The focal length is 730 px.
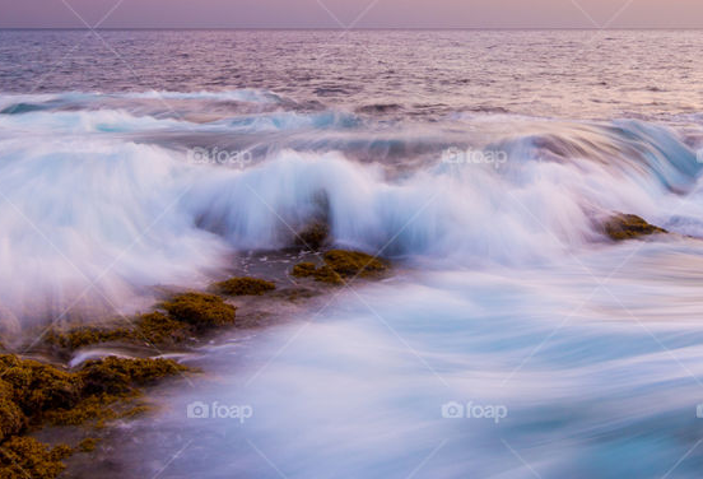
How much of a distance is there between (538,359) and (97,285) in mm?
4538

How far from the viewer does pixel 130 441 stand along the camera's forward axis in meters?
5.26

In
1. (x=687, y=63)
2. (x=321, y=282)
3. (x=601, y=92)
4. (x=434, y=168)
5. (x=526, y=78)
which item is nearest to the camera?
(x=321, y=282)

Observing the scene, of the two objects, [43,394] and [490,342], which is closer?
[43,394]

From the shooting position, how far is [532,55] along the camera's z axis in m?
61.3

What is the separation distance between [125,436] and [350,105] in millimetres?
19999

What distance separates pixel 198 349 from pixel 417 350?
6.48 feet

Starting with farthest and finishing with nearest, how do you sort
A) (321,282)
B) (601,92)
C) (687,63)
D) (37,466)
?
(687,63), (601,92), (321,282), (37,466)

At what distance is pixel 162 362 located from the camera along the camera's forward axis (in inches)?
249

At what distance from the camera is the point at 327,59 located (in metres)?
51.9

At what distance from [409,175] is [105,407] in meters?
7.25

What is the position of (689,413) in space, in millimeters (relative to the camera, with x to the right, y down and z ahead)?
(2519, 1305, 5263)

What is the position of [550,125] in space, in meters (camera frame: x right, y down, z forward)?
(4.78, -2.74, 16.99)

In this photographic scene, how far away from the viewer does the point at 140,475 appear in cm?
490

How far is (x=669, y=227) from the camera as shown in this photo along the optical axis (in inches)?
429

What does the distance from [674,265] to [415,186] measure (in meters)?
3.94

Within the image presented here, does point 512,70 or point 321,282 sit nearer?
point 321,282

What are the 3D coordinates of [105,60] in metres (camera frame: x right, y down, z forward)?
(-16.33, -12.06, 50.89)

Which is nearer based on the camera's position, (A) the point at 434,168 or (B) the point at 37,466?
(B) the point at 37,466

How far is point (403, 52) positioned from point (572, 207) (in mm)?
55360

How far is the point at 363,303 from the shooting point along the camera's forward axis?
26.0 ft

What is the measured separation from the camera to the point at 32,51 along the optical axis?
64.3 m

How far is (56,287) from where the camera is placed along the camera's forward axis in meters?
7.83
